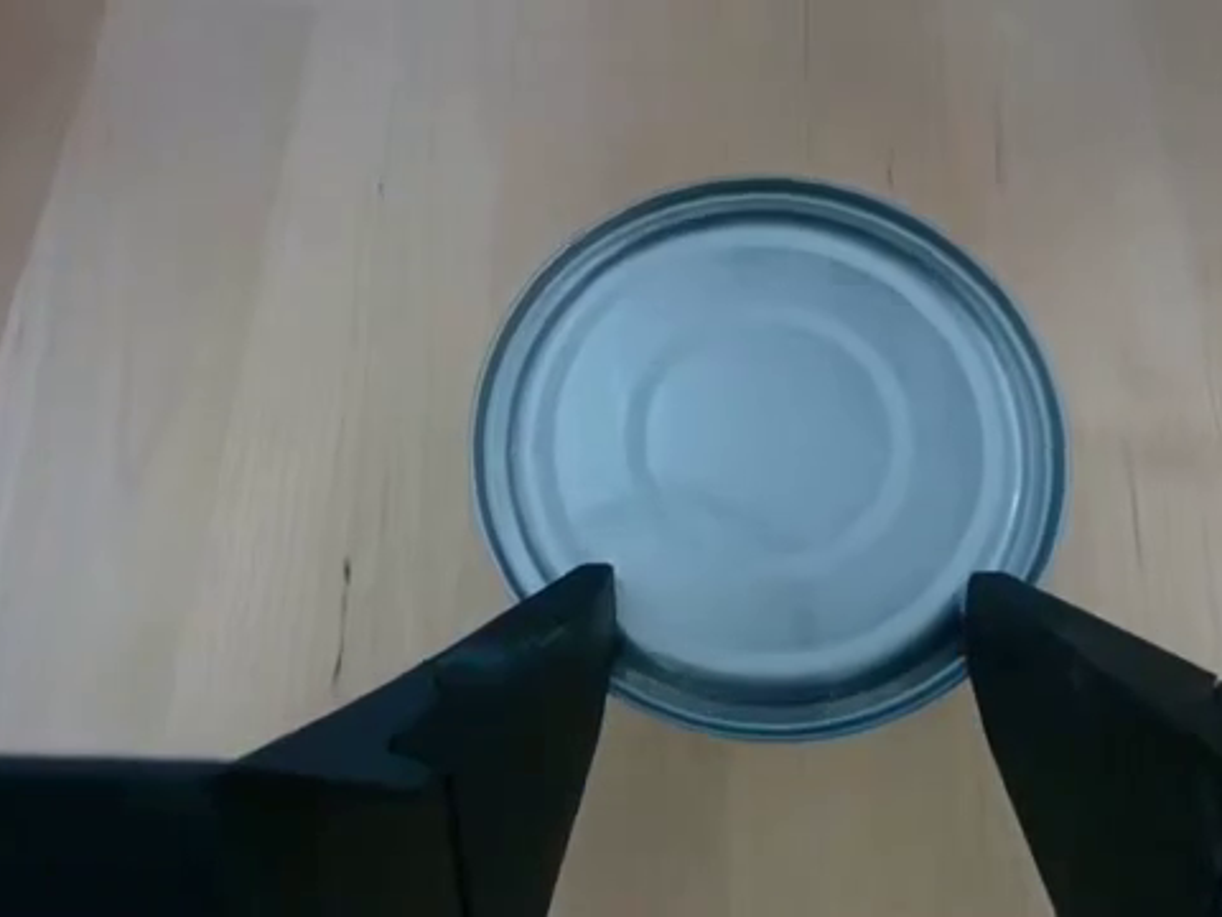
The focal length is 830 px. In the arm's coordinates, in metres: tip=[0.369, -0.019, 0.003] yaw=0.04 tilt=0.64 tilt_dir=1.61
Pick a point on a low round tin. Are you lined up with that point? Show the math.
Low round tin: pixel (767, 447)
Spot straight below the gripper: (790, 611)
Error right in the image ≈ -0.003 m
Error up in the image ≈ 0.022 m
Image right, in the arm's axes = (cos(yaw), sin(yaw)) = (cos(0.04), sin(0.04)) = (0.999, 0.040)
Image up, in the arm's axes = (-sin(yaw), cos(yaw)) = (-0.040, 0.999)
Move = error right × image right + error up × image up = -0.003 × (0.999, 0.040) + 0.022 × (-0.040, 0.999) = (-0.004, 0.022) m
Goal = tip + move = (0.369, -0.019) + (-0.004, 0.022) = (0.365, 0.003) m
Distance to move = √((-0.004)² + 0.022²) = 0.022 m
Lined up (within 0.02 m)? 0.022 ≥ 0.02, so no
